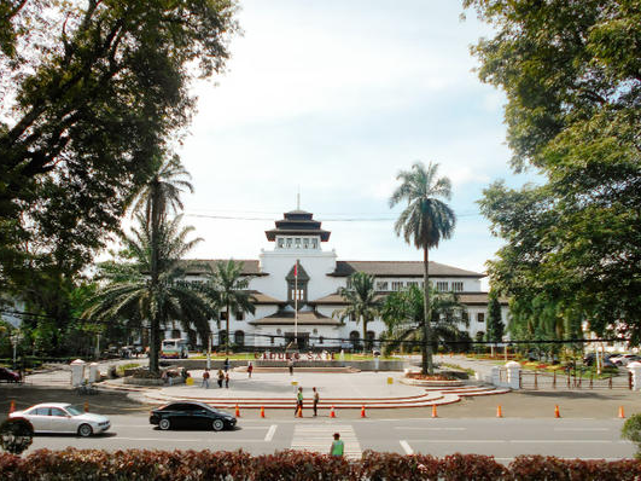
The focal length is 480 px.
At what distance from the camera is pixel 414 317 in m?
35.6

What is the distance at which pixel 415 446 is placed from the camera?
15.9 metres

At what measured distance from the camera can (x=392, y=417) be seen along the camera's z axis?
72.6 ft

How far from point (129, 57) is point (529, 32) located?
1107cm

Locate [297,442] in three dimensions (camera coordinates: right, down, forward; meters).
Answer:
(-0.78, 6.80, 16.26)

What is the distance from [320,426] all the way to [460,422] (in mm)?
6183

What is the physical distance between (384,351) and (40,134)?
27.9 metres

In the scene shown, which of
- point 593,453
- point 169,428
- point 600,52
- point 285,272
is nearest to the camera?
point 600,52

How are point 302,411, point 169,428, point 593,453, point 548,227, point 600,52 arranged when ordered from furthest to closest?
point 302,411
point 169,428
point 593,453
point 548,227
point 600,52

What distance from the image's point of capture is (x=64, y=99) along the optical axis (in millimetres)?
12012

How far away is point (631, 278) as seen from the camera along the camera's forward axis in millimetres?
13061

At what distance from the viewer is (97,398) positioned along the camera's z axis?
87.8 feet

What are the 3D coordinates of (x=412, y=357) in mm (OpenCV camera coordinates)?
(10162, 12965, 54254)

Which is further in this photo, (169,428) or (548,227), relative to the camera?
(169,428)

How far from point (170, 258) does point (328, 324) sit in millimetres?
33251

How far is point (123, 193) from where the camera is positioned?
14562 millimetres

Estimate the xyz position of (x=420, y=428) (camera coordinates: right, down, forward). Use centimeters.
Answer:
(397, 747, 1942)

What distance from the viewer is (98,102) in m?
12.9

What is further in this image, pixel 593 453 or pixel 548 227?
pixel 593 453

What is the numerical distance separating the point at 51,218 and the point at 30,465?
20.6ft

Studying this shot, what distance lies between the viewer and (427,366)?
3307 centimetres

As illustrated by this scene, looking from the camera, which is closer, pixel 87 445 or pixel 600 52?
pixel 600 52

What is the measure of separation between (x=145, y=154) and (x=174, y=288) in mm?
20750
